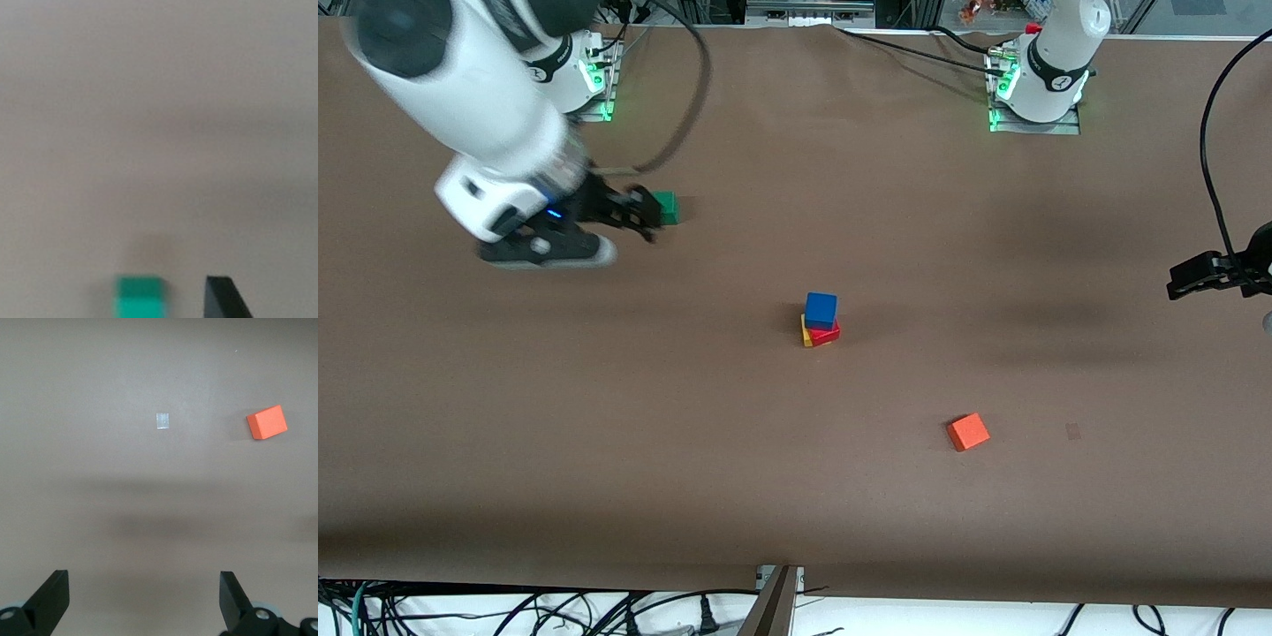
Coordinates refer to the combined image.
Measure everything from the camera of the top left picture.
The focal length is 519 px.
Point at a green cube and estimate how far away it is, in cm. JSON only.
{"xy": [139, 306], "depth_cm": 53.4}
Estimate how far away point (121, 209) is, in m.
0.575
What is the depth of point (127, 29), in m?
0.535
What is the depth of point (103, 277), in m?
0.593
